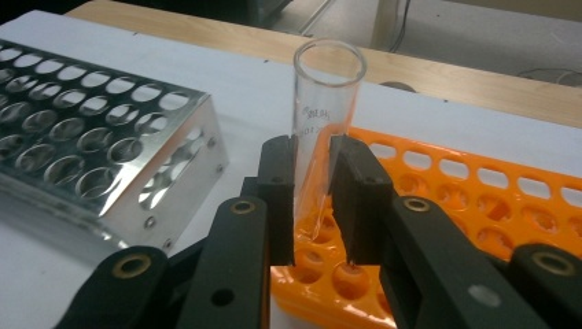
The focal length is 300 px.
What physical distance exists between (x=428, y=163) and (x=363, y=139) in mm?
45

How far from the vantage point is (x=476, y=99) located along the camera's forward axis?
326 mm

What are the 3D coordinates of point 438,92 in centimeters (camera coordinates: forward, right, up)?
(33.7, 16.8, 8.1)

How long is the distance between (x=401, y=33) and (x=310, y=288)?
5.871 feet

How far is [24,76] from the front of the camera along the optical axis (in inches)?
8.58

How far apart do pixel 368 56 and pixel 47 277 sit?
1.284ft

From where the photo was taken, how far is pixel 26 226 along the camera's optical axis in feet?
0.734

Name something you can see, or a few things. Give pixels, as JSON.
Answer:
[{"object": "clear glass tube", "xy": [323, 103]}]

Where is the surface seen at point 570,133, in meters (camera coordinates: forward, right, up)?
(0.266, 0.251, 0.027)

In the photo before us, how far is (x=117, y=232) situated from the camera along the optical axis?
0.159 metres

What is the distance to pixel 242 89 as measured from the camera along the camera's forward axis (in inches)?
12.58

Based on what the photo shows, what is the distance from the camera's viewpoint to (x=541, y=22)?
1.736 m

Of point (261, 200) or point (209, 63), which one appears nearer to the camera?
point (261, 200)

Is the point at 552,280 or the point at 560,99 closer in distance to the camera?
the point at 552,280

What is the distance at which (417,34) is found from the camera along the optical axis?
168.9 centimetres

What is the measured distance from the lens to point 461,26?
1.733 meters

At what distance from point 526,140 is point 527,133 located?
0.033ft

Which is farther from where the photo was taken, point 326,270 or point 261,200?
point 326,270
